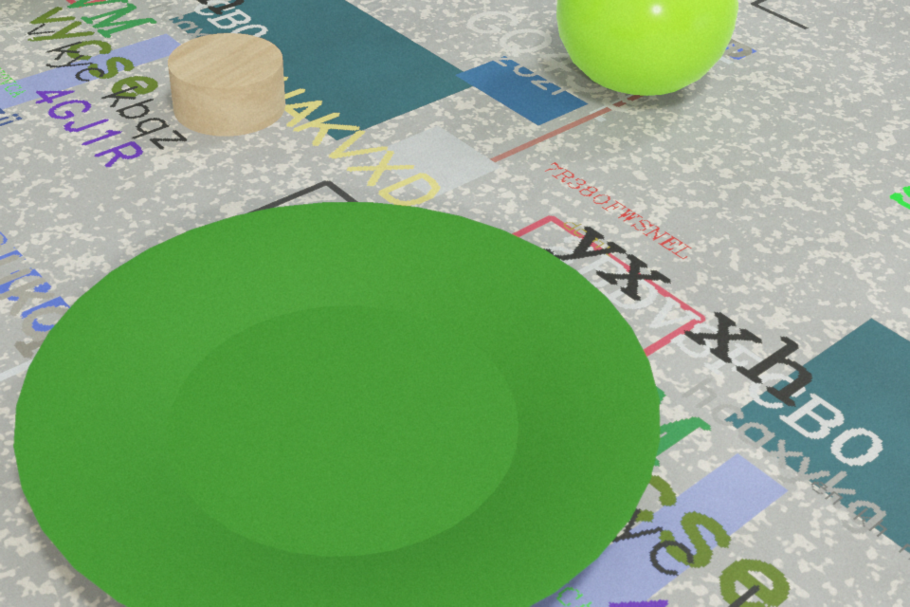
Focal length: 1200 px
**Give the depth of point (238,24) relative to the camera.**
52 cm.

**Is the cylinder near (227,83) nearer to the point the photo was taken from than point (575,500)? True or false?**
False.

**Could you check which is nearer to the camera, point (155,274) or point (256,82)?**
Point (155,274).

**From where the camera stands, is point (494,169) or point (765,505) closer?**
Point (765,505).

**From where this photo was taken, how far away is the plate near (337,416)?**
33 cm.

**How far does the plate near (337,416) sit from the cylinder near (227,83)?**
16 cm.

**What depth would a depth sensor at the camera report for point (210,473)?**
31 cm.

